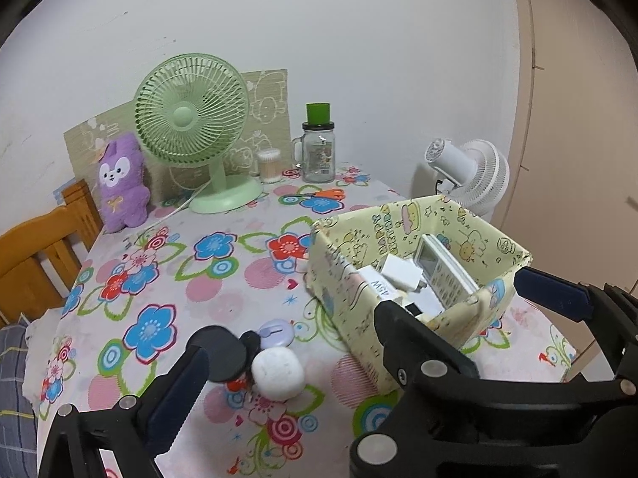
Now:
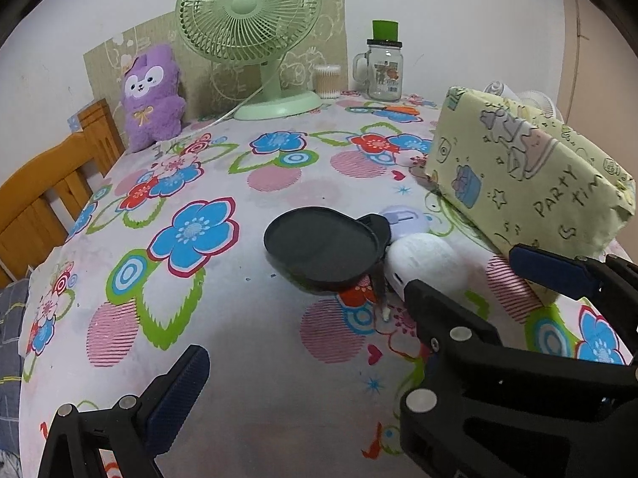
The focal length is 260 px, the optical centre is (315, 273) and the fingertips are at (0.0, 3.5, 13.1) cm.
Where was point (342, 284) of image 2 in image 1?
[222, 381]
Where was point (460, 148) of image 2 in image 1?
[320, 274]
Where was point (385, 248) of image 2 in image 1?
[254, 357]
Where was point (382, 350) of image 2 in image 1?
[244, 418]
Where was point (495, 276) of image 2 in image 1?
[340, 372]
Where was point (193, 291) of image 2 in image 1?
[150, 374]
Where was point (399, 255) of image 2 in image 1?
[256, 364]
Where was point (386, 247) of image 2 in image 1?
[254, 355]
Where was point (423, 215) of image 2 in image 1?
[292, 326]
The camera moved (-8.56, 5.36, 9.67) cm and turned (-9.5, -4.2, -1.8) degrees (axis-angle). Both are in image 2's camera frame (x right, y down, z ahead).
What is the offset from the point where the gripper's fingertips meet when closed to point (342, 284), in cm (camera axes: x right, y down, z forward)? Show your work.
Match in image 1: (222, 381)
Lens distortion: too large to triangulate
Depth ≈ 13.4 cm
Right of the camera = (x − centre x) × depth / focal length = (342 − 315) × 13.4 / 260 = 1.4 cm
Down from the camera = (y − centre y) × depth / focal length = (284 − 273) × 13.4 / 260 = 0.6 cm
Offset = (right, down, depth) − fingertips = (1.4, 0.6, 13.4) − (0.0, 3.5, 13.1) = (1.4, -2.9, 0.3) cm
Between the fingers? no
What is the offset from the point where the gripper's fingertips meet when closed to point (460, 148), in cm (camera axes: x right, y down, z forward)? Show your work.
Match in image 1: (320, 274)
Lens distortion: too large to triangulate
Depth ≈ 15.8 cm
Right of the camera ≈ 11.0 cm
Down from the camera ≈ -9.4 cm
Offset = (right, down, depth) − fingertips = (11.0, -9.4, 15.8) − (0.0, 3.5, 13.1) = (11.0, -12.9, 2.7) cm
Between the fingers? no
